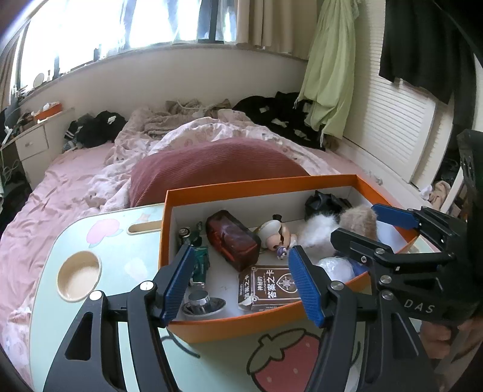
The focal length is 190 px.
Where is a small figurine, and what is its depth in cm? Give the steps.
Location: (274, 233)
Opposite edges: (264, 248), (287, 228)
Span in the image = √((287 - 264)² + (248 - 228)²) = 30 px
True span ≈ 3.1 cm
Distance from the camera = focal length · true span / span in the image = 190 · 3.1 / 30 = 19.6 cm
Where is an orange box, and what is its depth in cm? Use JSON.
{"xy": [254, 200], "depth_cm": 20.1}
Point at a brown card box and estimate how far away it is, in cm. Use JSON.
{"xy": [265, 287], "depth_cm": 14.2}
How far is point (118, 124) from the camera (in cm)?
90.8
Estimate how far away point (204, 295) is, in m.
0.129
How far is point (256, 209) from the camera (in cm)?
20.7
